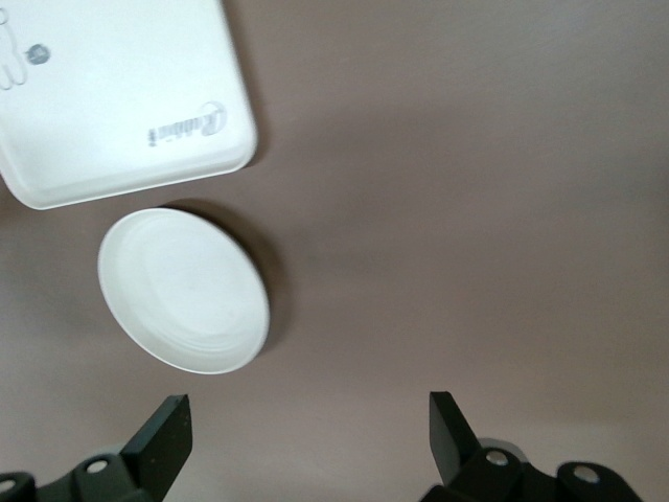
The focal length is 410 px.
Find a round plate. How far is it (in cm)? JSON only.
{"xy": [183, 290], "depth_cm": 45.0}
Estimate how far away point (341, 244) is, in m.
0.381
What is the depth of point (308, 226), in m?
0.383
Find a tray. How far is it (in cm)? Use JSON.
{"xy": [114, 104], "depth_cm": 37.9}
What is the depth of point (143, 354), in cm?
51.3
